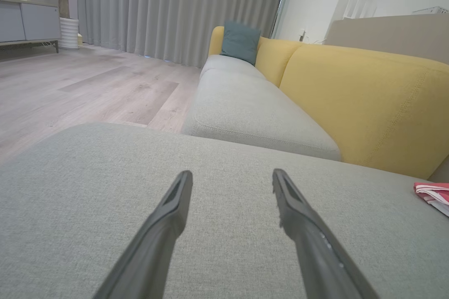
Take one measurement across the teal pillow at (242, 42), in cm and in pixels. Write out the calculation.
Physical size ≈ 43.4 cm
Edges: (223, 36), (256, 47)
Size in the image = √((256 − 223)² + (47 − 36)²) = 35 px
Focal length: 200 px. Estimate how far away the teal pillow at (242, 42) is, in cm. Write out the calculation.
Distance from the camera = focal length × physical size ÷ size in the image = 200 × 43.4 ÷ 35 = 248.0 cm
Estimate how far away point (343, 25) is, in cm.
145.1
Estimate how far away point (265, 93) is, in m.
1.046
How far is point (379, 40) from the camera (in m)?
1.099
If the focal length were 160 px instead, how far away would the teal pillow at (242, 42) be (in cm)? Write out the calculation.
Distance from the camera = focal length × physical size ÷ size in the image = 160 × 43.4 ÷ 35 = 198.4 cm
